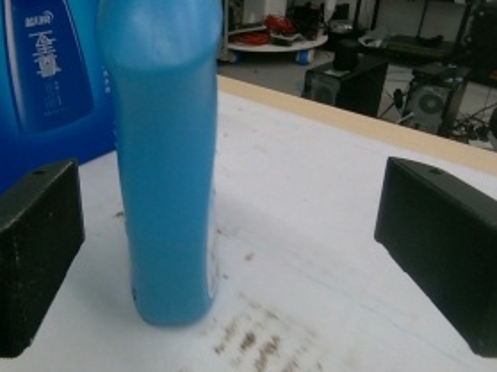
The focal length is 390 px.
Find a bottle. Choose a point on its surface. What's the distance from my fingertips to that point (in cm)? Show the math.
Where the fingertips would meet: at (224, 180), depth ≈ 11.2 cm
Bottle: at (161, 15), depth ≈ 13.3 cm
Ahead = object depth - fingertip depth = 13.3 - 11.2 = 2.1 cm
Right of the fingertips ≈ -2.0 cm
Down from the fingertips ≈ -5.6 cm
Distance = √(ahead² + right² + down²) = √(2.1² + (-2.0)² + (-5.6)²) = 6.3 cm
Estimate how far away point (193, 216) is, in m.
0.172
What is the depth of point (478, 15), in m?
2.166
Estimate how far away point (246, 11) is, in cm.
292.4
